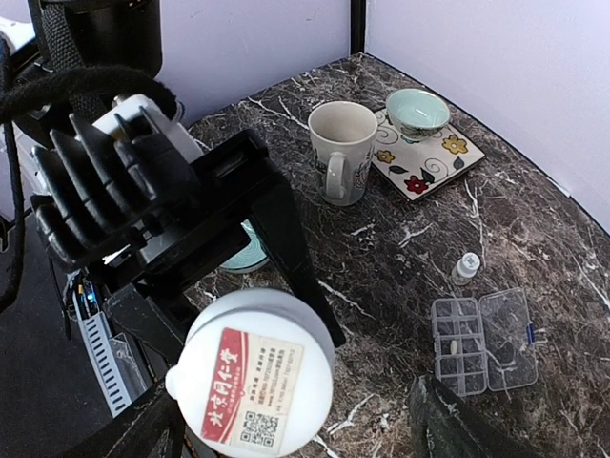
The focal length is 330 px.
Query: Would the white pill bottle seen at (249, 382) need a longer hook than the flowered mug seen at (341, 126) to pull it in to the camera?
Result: No
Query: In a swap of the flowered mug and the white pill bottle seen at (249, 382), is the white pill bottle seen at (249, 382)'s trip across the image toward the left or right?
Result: Right
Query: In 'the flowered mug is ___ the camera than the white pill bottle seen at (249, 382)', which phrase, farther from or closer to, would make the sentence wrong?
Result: Closer to
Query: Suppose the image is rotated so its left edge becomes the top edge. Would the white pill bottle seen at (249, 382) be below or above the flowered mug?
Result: Above
